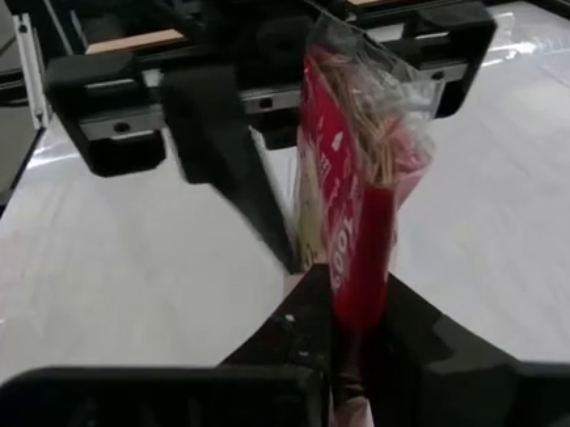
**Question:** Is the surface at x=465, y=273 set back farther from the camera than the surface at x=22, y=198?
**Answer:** no

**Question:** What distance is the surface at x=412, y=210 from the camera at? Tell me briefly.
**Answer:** About 13.3 in from the camera.

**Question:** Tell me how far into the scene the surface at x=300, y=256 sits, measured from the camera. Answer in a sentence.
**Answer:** The depth is 5.3 in.

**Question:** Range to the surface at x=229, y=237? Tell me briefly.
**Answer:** 13.4 in or so.

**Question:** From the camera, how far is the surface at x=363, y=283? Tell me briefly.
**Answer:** Somewhere near 2.9 in.

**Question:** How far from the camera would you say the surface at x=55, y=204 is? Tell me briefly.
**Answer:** Roughly 15.9 in from the viewpoint.

